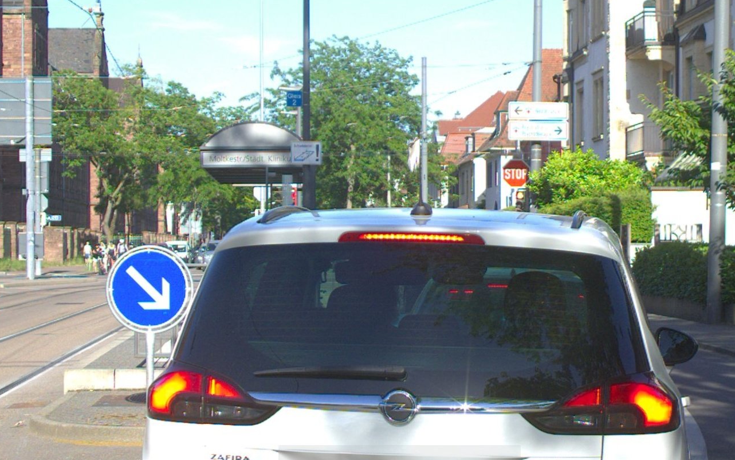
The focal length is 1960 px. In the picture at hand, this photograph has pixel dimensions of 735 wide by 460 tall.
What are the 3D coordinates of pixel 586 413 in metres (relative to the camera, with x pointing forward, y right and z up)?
(5.73, 0.64, -0.53)

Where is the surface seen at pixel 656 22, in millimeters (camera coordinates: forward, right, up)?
(65100, 9591, 6814)

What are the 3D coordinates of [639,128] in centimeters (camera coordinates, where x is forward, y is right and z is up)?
(6680, 926, 344)

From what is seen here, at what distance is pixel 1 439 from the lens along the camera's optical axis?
14.8 m

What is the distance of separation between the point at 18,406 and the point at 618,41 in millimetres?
52670

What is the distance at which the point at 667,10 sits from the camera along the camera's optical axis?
63518 mm

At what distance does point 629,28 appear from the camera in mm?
66826

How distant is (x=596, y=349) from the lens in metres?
5.88

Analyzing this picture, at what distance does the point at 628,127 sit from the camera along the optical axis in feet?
219

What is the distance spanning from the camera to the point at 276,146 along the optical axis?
3146cm

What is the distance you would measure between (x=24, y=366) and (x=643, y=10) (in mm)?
46265

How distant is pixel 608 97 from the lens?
234ft

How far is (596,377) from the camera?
5813mm

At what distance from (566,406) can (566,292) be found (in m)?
0.34

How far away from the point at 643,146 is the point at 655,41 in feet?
12.8

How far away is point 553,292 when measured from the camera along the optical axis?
19.2ft
